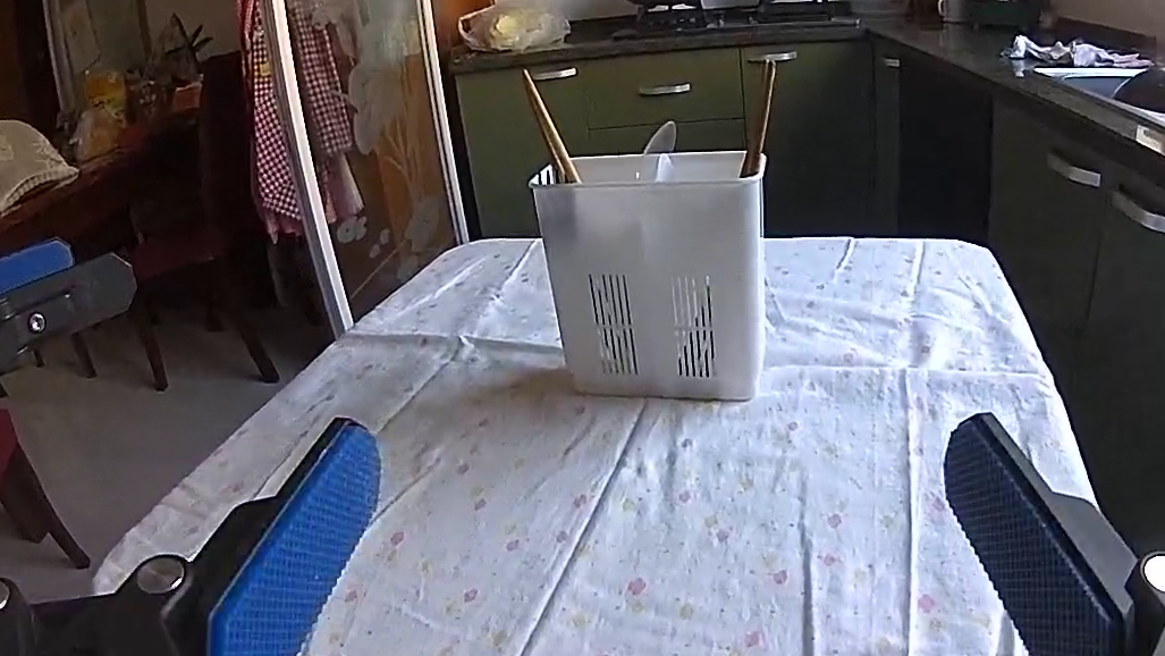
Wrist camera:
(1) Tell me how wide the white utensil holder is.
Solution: Width-wise, the white utensil holder comes in at 13.8 centimetres.
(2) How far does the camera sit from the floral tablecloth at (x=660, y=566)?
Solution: From where the picture was taken, the floral tablecloth is about 33.2 centimetres away.
